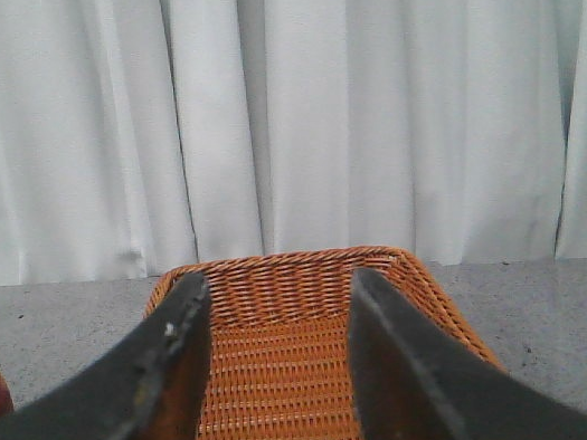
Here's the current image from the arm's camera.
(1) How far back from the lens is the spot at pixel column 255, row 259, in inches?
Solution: 21.2
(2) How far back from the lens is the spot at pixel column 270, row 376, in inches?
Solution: 17.9
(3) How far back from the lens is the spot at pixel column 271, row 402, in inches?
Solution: 16.7
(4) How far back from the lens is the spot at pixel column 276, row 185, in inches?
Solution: 25.0
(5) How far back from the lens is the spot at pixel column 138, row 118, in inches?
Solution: 23.7
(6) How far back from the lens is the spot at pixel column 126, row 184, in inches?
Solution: 25.0
